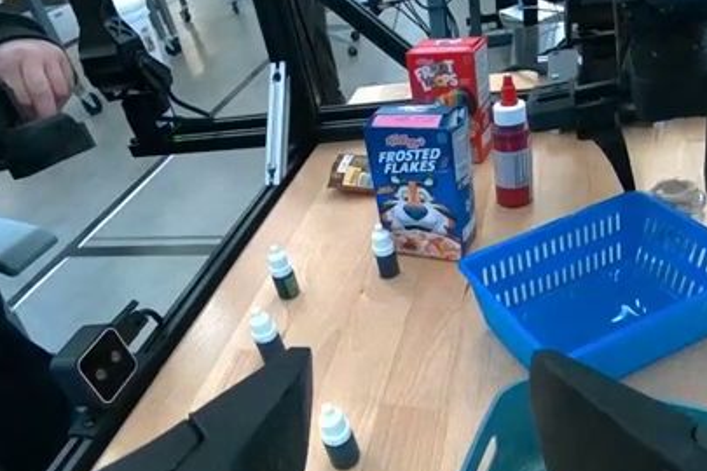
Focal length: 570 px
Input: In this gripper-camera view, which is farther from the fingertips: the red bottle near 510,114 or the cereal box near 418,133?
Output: the red bottle
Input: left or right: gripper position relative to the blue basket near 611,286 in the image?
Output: left
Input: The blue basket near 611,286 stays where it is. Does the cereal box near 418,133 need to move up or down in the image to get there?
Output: down
